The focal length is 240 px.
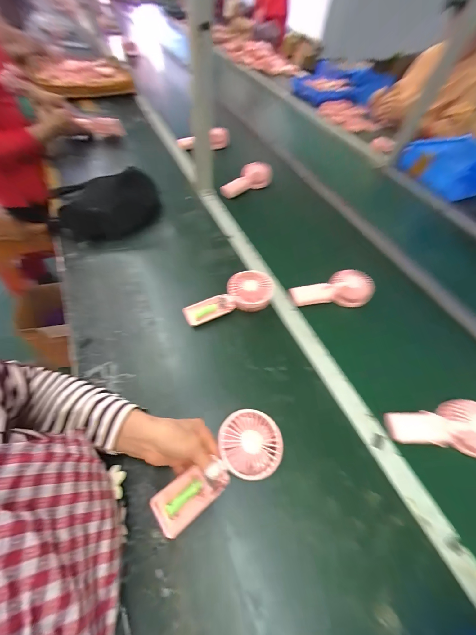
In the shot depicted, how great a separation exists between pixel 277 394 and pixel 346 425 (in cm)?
12.3

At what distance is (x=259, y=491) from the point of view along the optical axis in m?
0.355

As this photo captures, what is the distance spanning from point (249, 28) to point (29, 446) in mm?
2418

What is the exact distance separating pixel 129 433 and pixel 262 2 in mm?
2498

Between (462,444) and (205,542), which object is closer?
(205,542)

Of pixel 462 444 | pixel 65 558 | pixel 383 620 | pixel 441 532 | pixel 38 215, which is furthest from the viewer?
pixel 38 215

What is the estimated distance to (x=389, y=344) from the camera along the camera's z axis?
0.564 meters

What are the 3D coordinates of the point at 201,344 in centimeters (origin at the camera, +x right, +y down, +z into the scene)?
(-7.0, 5.3, 47.4)

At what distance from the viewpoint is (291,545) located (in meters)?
0.321

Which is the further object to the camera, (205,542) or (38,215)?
(38,215)

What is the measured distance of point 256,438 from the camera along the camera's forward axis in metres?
0.349

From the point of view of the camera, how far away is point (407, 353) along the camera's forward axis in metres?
0.553

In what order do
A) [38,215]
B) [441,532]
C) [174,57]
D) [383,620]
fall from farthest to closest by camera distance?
[174,57] > [38,215] > [441,532] > [383,620]

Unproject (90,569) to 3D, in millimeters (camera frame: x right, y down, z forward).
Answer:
(-140, 239, 232)

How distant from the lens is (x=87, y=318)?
1.585 feet

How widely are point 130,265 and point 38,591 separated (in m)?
0.520

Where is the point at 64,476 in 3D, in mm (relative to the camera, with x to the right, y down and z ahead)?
(-168, 155, 237)

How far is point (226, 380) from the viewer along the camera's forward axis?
1.461 ft

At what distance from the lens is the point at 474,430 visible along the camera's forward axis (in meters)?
0.398

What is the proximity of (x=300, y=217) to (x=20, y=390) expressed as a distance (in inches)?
36.60

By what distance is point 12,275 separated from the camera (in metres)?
0.955

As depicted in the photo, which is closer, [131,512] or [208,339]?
[131,512]

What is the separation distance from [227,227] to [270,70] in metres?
1.481
